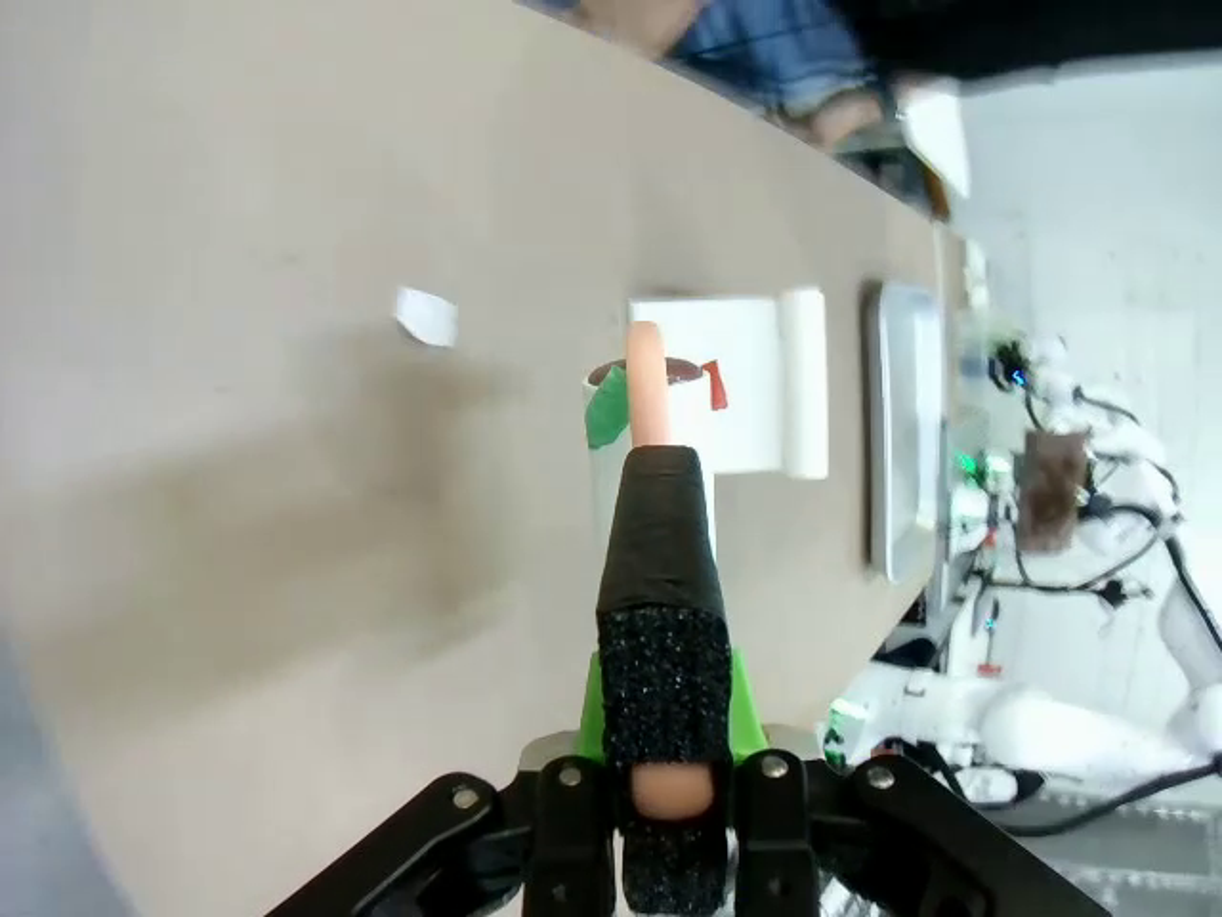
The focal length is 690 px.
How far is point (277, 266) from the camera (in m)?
0.229
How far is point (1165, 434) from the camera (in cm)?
277.0
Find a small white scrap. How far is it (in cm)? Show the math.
Pixel: (424, 316)
Edge pixels: (420, 342), (431, 295)
Size in the image = sqrt((431 - 420)^2 + (342 - 295)^2) = 48 px
Real size ≈ 2.1 cm
Depth = focal length * real size / size in the image = 690 * 2.1 / 48 = 30.2 cm
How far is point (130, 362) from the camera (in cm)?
18.9
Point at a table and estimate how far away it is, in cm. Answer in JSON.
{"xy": [251, 440], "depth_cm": 22.7}
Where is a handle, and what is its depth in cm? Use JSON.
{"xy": [648, 373], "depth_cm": 19.1}
